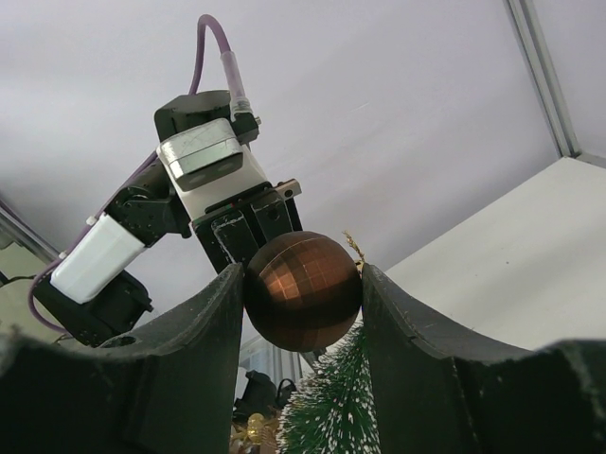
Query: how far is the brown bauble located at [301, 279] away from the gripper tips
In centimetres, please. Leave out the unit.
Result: 1.5
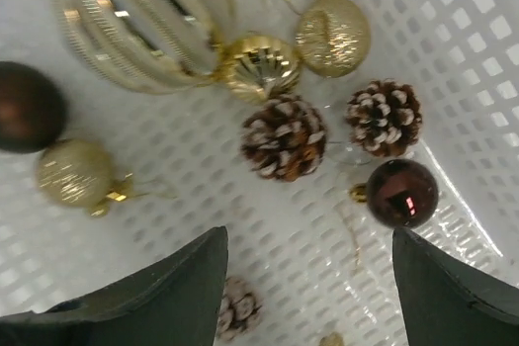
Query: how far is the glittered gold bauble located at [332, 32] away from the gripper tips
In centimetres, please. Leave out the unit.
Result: 9.7
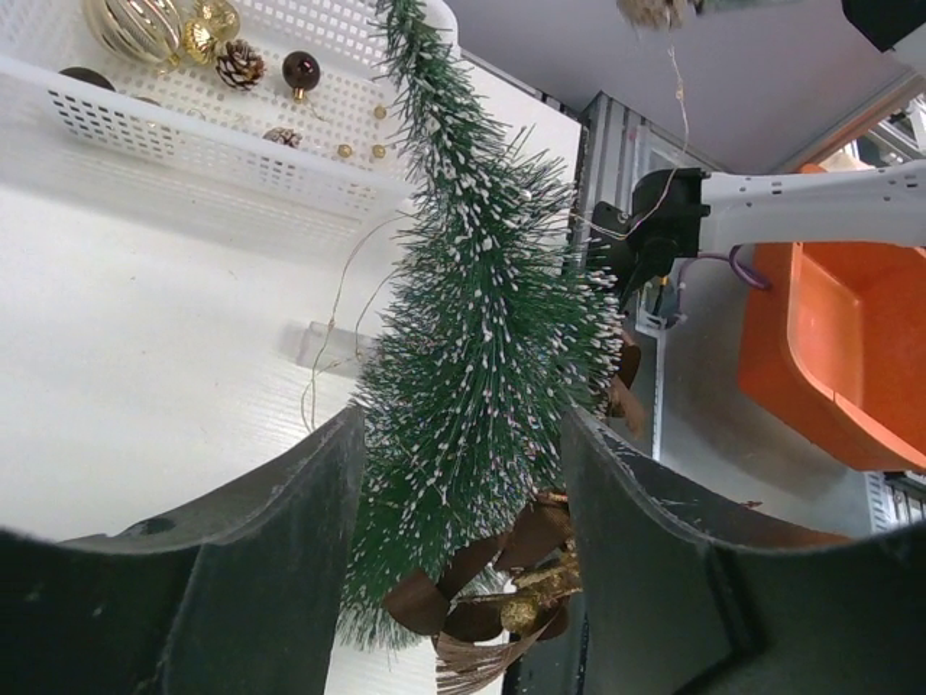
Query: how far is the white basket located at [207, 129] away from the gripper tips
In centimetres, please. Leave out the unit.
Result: 36.8
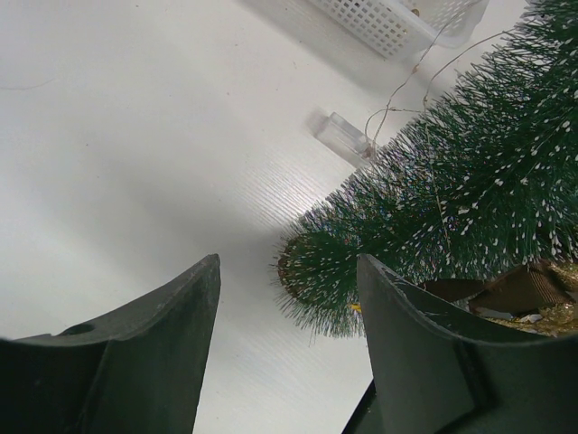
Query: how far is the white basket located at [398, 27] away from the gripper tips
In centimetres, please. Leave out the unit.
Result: 37.0
